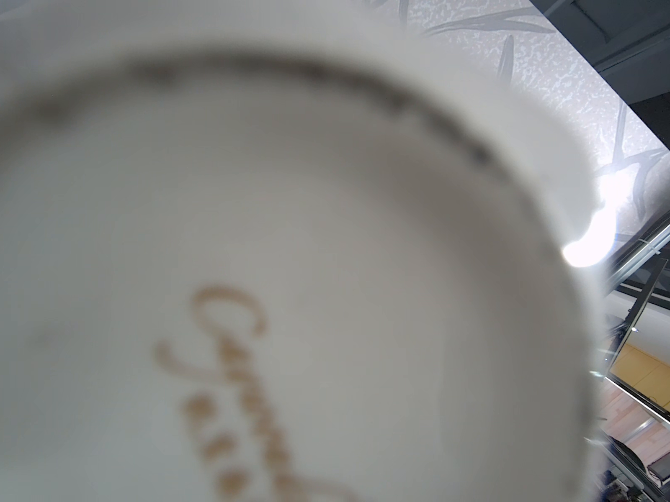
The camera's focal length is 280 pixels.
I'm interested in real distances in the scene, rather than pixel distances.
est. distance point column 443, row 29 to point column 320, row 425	33 inches
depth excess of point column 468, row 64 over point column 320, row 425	24 inches
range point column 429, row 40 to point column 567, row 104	14 inches
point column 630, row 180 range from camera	28 inches
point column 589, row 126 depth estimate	27 inches
